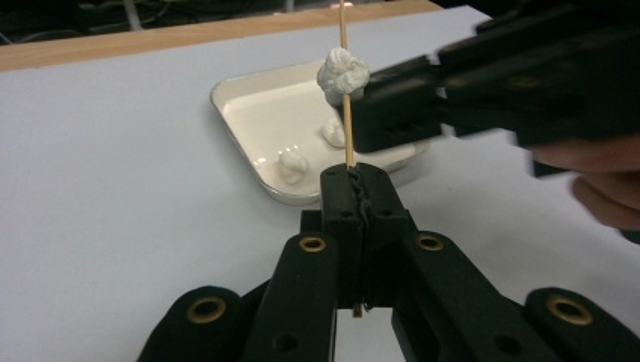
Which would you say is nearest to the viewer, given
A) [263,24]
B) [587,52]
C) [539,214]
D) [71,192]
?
[587,52]

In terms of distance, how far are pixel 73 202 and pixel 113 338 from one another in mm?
100

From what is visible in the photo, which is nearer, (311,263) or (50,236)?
(311,263)

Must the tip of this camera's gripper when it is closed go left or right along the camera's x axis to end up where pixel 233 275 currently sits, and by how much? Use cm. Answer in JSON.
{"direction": "left", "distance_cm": 6.0}

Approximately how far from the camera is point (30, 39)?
1.38m

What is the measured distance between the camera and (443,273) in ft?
0.20

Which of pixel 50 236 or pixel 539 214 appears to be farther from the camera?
pixel 539 214

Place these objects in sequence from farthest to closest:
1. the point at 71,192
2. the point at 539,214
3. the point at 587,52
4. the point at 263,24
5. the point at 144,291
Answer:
the point at 263,24, the point at 539,214, the point at 71,192, the point at 144,291, the point at 587,52

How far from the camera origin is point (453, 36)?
0.45m

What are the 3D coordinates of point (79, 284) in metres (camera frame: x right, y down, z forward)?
(-0.132, 0.056, 0.178)

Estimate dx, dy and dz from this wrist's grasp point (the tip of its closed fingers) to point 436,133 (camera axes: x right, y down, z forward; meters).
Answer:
(0.036, -0.026, 0.015)

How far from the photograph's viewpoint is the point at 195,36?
419 mm

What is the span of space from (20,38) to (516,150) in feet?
6.18

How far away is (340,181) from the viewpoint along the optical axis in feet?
0.31

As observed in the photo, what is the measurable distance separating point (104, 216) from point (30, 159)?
83 millimetres

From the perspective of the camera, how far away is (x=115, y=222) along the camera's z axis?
20.5cm

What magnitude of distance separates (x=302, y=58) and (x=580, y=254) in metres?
0.31

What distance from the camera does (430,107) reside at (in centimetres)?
12.2

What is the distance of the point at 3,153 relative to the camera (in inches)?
9.17

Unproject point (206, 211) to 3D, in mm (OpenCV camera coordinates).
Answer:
(-76, 20, 218)

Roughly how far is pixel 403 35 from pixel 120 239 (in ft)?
1.34

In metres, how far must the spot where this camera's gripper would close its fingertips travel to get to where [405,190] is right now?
0.15

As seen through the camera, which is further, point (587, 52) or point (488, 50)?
point (488, 50)

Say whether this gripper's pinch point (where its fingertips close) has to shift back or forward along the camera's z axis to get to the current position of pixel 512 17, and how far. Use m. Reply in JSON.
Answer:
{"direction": "forward", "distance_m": 0.026}

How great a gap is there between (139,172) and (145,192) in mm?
20

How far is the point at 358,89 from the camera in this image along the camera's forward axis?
110mm

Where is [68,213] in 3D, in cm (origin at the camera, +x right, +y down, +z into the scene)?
(-15.9, 2.0, 20.6)
